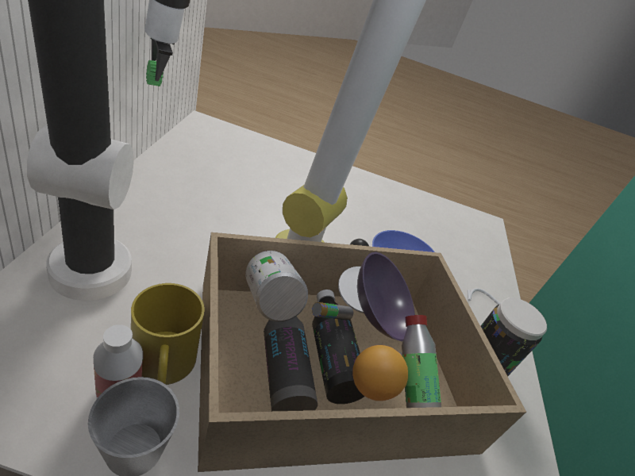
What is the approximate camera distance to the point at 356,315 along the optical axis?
31.22 inches

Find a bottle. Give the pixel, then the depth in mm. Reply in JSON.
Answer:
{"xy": [117, 358], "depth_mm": 506}

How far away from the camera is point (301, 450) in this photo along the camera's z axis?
21.35 inches

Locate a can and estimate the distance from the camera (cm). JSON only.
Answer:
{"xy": [276, 286], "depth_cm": 61.4}

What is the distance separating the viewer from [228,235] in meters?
0.687

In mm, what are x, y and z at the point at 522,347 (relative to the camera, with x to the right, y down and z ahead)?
(313, 168, 687)

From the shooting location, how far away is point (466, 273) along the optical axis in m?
0.979

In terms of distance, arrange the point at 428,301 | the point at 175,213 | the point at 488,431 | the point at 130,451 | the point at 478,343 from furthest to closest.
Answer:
the point at 175,213
the point at 428,301
the point at 478,343
the point at 488,431
the point at 130,451

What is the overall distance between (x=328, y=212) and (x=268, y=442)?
0.369 meters

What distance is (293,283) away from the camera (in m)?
0.620

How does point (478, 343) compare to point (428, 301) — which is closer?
point (478, 343)

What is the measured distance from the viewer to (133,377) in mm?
532

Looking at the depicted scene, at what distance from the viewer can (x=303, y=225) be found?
76.5cm

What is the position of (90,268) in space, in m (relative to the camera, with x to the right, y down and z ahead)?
(-0.333, 0.045, 0.662)

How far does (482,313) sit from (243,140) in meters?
0.711

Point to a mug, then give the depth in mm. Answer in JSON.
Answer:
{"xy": [167, 318], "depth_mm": 646}

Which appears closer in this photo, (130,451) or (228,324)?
(130,451)

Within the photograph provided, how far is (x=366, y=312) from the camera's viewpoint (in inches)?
24.43

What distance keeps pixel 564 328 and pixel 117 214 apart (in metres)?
1.082

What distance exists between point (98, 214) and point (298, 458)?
1.352ft
